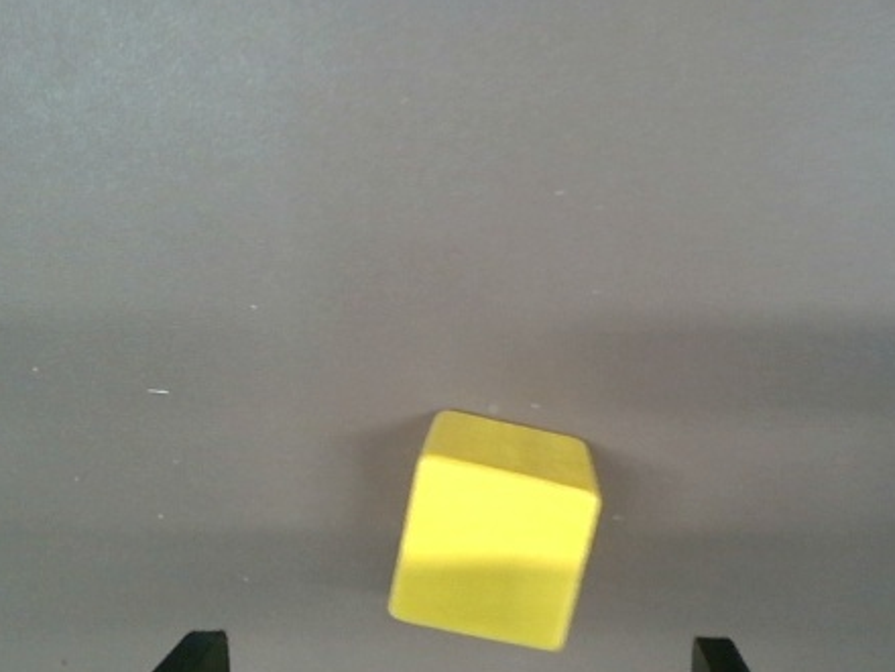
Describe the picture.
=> A yellow block sits on a plain grey surface, with the dark tips of two gripper fingers showing at the bottom edge.
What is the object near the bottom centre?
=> It is a yellow block.
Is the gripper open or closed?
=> Open, fingers apart
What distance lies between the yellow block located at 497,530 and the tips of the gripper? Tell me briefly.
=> About 5 cm from the yellow block located at 497,530.
